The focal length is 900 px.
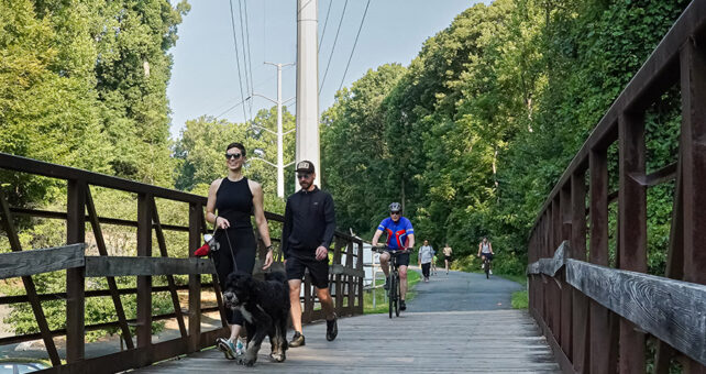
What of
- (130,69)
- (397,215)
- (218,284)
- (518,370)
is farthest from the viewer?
(130,69)

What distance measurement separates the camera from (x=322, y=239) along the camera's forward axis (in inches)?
346

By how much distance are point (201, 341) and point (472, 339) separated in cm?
289

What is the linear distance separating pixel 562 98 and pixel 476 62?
2923 centimetres

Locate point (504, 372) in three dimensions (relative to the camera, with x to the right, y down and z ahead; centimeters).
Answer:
(109, 133, 650)

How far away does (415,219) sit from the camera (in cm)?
7106

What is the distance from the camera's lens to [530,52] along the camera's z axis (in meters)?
42.9

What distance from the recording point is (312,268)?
350 inches

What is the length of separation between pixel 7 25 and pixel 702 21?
30947 mm

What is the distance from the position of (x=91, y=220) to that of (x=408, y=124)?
65.3 m

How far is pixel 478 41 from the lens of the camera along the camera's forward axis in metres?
59.5

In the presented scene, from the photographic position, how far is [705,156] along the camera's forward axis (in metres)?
2.29

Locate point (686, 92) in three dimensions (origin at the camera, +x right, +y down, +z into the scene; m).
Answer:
(0.87, -0.25, 2.37)

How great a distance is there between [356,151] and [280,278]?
7116cm

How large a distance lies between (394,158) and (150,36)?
29517 millimetres

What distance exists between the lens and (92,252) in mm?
33438

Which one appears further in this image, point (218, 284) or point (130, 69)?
point (130, 69)

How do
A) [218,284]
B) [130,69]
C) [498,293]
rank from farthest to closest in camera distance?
[130,69] → [498,293] → [218,284]

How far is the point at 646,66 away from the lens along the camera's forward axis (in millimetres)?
2990

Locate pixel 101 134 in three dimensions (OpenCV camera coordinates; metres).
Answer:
(-10.55, -2.19, 37.97)

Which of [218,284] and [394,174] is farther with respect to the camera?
[394,174]

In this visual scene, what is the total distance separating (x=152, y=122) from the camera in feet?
157

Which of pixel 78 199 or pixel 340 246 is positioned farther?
pixel 340 246
